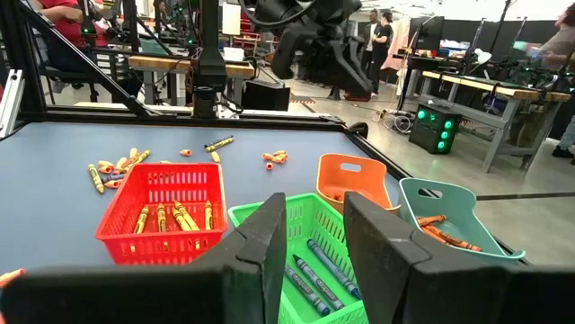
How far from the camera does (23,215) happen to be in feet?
1.135

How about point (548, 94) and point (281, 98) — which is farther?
point (548, 94)

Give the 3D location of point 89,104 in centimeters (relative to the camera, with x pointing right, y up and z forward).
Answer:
(-49.5, 14.6, 73.0)

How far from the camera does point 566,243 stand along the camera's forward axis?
211.6 centimetres

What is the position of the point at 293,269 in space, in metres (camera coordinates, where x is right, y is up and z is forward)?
(0.008, -0.114, 0.310)

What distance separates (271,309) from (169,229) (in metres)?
0.306

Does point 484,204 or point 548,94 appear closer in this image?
point 484,204

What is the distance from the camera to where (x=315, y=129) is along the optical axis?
2.632ft

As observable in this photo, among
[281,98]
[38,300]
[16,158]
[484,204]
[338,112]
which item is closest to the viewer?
[38,300]

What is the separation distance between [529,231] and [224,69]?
8.660ft

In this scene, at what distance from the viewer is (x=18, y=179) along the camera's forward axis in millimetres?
417

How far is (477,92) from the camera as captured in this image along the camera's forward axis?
3452 millimetres

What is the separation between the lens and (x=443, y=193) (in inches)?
16.40

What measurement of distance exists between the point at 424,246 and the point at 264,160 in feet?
1.692

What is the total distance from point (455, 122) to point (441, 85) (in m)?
0.526

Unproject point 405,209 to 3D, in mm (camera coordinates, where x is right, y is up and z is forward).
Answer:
(140, -54, 339)

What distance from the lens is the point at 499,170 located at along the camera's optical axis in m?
3.383

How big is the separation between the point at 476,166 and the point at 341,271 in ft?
12.553

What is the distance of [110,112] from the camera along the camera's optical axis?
69.4 centimetres

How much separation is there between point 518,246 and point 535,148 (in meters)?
2.096

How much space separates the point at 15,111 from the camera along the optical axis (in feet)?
1.912

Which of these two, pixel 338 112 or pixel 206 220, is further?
pixel 338 112

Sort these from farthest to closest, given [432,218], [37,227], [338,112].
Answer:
1. [338,112]
2. [432,218]
3. [37,227]
